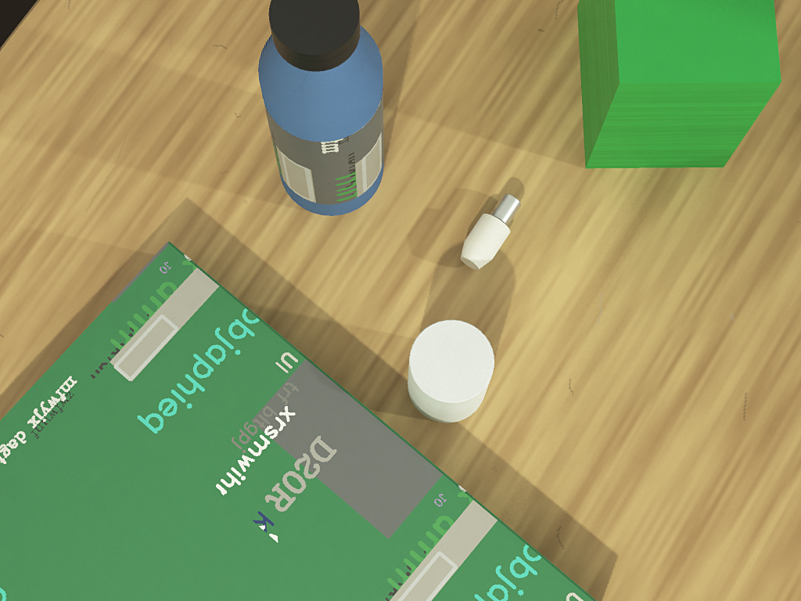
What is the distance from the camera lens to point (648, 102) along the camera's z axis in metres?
0.516

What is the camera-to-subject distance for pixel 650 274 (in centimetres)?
57.2

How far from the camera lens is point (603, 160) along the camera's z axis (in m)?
0.576

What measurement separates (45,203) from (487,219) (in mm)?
189

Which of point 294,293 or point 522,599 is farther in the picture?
point 294,293

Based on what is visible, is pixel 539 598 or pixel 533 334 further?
pixel 533 334

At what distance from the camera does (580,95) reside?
0.593m

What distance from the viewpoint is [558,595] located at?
1.675 ft

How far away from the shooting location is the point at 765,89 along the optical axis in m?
0.506

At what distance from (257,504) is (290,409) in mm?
39

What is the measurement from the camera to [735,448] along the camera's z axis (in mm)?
553

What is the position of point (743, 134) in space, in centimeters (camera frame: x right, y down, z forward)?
(13.9, -6.7, 54.8)

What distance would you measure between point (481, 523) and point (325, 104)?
17.0 centimetres

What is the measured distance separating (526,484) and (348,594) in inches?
3.49

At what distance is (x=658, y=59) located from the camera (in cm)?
50.1

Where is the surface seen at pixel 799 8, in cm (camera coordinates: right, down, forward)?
(17.9, -13.1, 60.5)
